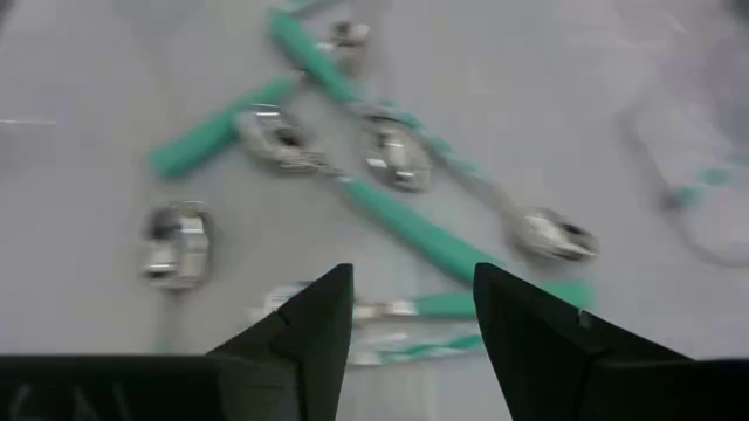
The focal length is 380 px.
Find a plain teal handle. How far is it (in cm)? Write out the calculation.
Position in the image: (178, 157)
Edge pixels: (218, 113), (233, 139)
Apparent span = √((233 − 218)² + (139 − 113)²) = 30 px
True span ≈ 2.0 cm
Depth = focal length × true span / apparent span = 380 × 2.0 / 30 = 25.3 cm
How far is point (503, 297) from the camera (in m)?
0.085
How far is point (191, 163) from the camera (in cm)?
24.4
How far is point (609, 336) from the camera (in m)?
0.063
